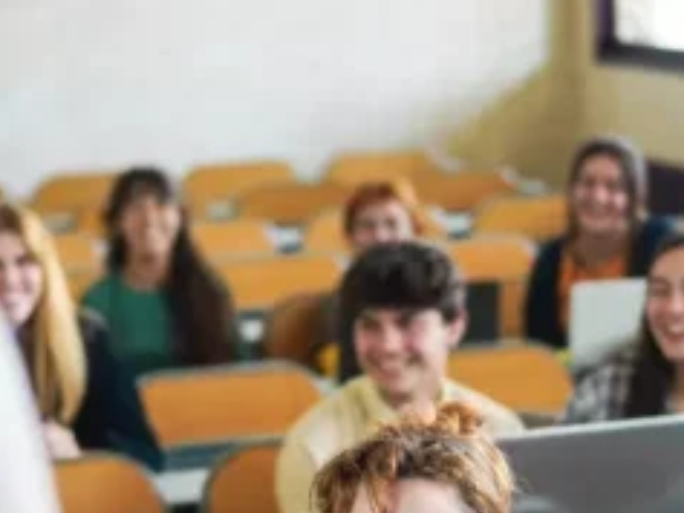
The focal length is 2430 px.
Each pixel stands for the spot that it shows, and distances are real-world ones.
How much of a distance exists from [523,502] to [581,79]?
269 inches

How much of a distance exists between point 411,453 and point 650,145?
24.2ft

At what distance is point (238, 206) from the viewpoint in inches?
362

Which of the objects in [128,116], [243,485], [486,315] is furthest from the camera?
[128,116]

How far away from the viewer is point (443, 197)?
9090 mm

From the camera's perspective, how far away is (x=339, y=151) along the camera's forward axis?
1058 centimetres

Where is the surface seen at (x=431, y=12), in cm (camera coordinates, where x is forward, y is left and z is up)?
(1062, -38, 105)

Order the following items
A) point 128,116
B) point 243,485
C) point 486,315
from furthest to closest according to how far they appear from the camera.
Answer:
point 128,116
point 486,315
point 243,485

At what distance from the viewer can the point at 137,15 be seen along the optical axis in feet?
33.8

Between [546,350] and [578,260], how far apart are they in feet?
3.29

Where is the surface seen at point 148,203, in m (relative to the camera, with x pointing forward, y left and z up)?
(6.17, 0.49, 0.14)

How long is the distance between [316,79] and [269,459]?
19.7 ft

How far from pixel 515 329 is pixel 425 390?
7.62 ft

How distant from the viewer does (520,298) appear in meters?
6.93

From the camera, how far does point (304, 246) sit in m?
8.02

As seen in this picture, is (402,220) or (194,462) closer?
(194,462)

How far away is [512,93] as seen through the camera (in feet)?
35.2

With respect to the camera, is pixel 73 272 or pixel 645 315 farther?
pixel 73 272

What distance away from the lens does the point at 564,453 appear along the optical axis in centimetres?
399

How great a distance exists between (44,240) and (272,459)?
36.3 inches

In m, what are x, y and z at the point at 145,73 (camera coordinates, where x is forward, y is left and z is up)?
(10.37, 0.84, 0.78)

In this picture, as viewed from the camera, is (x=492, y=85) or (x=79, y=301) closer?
(x=79, y=301)

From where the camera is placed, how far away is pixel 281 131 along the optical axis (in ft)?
34.5
